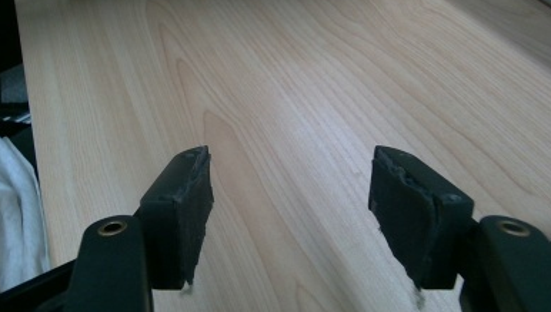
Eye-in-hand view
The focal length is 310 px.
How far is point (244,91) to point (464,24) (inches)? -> 6.3
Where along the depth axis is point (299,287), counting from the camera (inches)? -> 6.3
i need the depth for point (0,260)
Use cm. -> 18.4
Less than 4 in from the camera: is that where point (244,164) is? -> No.
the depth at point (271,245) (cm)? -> 17.1
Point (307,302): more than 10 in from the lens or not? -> No.
